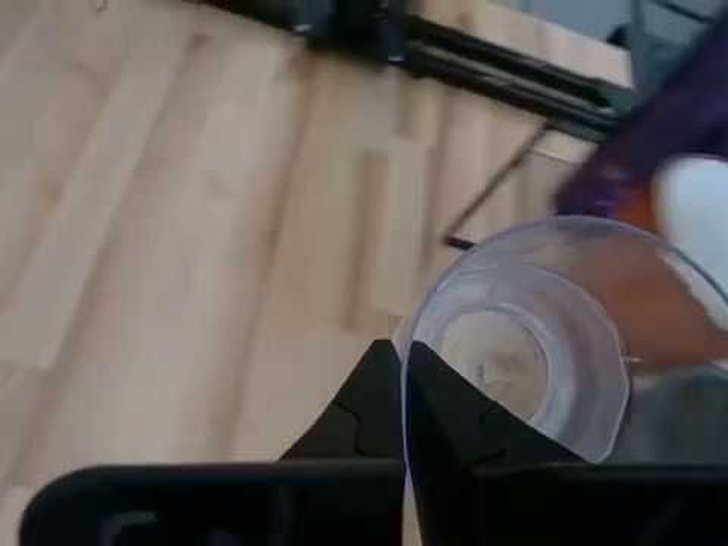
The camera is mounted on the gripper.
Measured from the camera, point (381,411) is 2.8 in away.
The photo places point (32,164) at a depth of 16.0 in.
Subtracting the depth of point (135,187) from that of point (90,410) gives -3.0 in.
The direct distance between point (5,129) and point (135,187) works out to 4.6 in.
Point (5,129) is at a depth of 16.2 in.
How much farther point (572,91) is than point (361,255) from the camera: 6.7 in.
